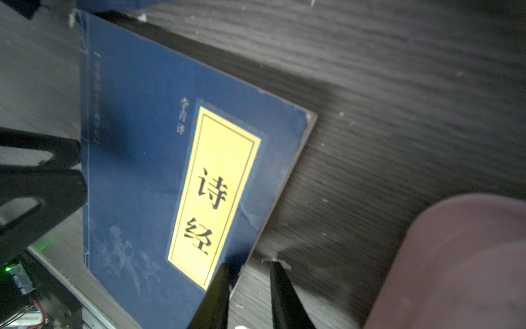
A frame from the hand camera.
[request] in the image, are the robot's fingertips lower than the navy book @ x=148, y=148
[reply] yes
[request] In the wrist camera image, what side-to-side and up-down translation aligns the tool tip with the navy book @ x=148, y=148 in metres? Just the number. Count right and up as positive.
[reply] -0.057, +0.052
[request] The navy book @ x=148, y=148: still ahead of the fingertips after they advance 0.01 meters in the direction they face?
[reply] yes
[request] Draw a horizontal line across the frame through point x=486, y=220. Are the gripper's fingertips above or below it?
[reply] below
